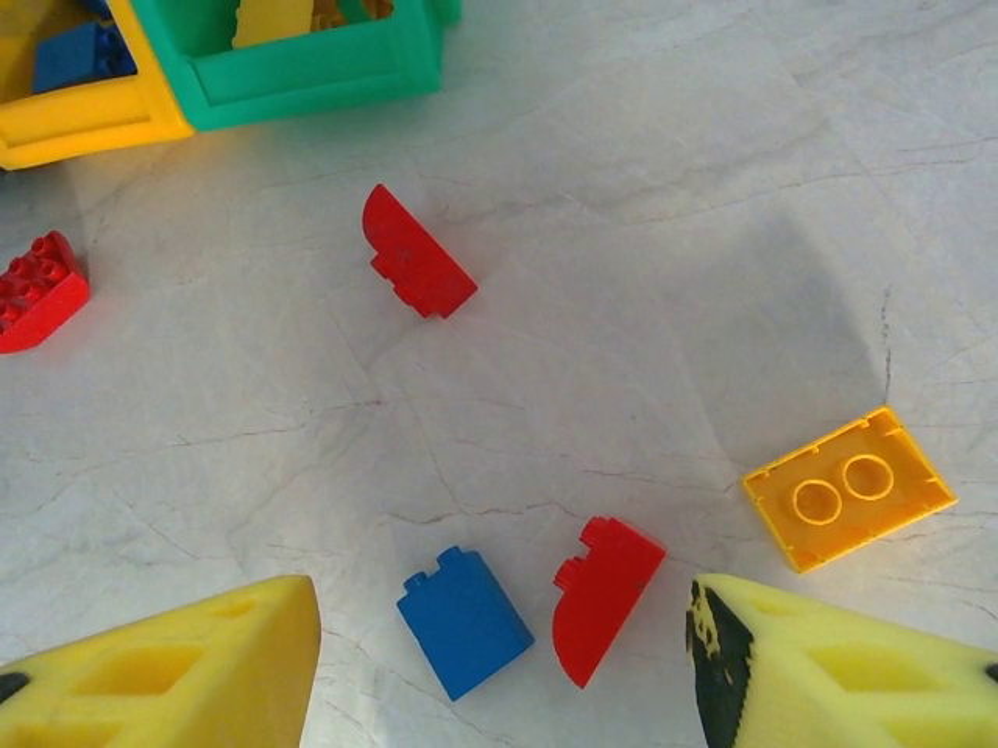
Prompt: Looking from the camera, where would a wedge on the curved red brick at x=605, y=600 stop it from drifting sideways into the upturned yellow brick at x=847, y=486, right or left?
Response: right

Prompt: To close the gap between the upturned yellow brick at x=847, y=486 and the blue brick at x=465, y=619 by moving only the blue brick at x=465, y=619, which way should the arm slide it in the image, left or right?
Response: right

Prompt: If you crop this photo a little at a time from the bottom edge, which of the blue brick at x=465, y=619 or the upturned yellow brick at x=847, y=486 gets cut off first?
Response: the blue brick

